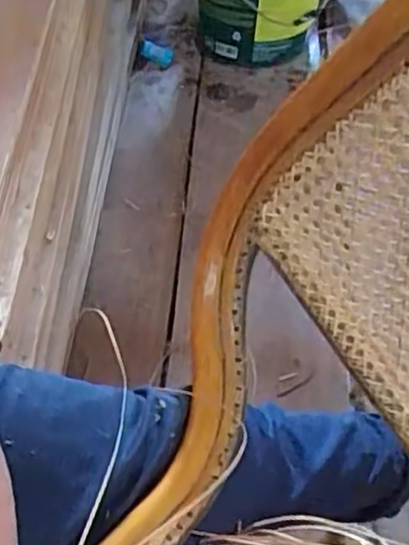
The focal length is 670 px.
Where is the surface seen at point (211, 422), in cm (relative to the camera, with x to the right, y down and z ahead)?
(0.5, 12.6, 56.8)

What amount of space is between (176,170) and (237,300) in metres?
0.768

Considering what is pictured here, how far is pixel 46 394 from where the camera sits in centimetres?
52.0

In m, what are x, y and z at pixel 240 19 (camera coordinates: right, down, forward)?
(0.067, -0.508, 1.386)

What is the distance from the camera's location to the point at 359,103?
0.470m

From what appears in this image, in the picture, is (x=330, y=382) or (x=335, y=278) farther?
(x=330, y=382)

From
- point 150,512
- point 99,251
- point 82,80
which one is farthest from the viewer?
point 99,251

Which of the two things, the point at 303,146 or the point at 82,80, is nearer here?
the point at 303,146

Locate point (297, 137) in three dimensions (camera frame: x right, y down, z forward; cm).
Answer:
(6.8, -10.0, 51.7)

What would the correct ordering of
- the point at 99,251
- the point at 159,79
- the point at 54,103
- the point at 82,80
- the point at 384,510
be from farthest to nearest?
1. the point at 159,79
2. the point at 99,251
3. the point at 82,80
4. the point at 54,103
5. the point at 384,510

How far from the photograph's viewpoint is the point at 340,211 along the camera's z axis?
516mm

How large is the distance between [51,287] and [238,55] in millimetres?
803

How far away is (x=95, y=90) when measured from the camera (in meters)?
1.090

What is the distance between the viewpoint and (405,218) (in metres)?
0.485

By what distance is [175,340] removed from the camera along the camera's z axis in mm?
1019

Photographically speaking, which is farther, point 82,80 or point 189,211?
point 189,211

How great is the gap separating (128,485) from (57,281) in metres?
0.413

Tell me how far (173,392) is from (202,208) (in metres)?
0.694

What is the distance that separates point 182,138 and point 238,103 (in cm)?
13.2

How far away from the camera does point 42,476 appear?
1.603 feet

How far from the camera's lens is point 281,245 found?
1.829ft

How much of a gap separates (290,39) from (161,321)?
0.696 m

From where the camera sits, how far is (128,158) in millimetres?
1343
